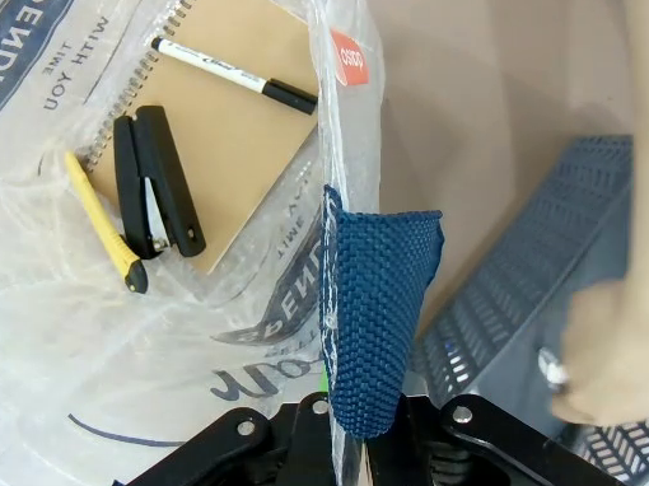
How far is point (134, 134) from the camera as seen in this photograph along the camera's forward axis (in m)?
0.32

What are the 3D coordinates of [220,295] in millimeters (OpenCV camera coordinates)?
(-86, 44, 373)

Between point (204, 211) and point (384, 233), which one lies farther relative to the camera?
point (204, 211)

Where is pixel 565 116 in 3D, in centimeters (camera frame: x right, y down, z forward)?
(20.3, -10.6, 34.1)

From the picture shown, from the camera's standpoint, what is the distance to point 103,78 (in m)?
0.33

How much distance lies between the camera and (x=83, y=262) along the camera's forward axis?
33.7 cm

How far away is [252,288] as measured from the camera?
0.38 m

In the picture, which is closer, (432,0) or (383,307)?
(383,307)

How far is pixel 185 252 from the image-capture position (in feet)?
1.11

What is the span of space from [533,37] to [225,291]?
13.10 inches

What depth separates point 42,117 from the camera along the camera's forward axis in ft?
1.06

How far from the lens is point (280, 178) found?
0.35 metres

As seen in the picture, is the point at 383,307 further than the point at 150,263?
No

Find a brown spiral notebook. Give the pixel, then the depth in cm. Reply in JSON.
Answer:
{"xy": [220, 116], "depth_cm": 33.5}

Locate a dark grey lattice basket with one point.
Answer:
[512,294]

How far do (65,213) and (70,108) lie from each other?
0.290 feet

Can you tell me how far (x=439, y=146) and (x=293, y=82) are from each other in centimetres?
12.5

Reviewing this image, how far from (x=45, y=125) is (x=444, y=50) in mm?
333

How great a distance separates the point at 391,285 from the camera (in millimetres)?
81
